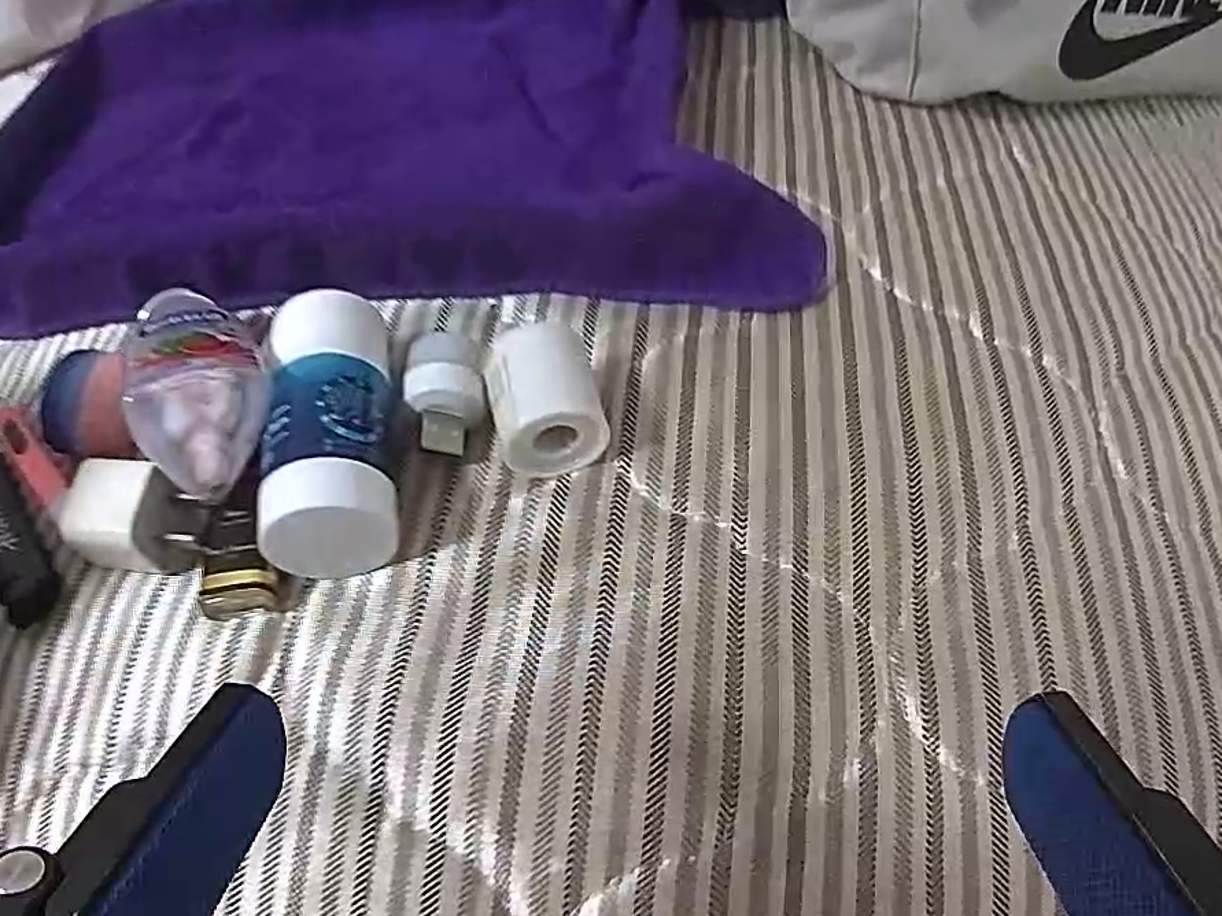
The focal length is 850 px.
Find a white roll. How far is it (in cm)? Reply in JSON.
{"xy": [541, 380], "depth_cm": 21.4}
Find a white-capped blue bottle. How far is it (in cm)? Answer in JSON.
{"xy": [327, 503], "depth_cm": 18.7}
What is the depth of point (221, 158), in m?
0.32
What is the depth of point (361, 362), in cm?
21.6
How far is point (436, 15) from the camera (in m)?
0.37
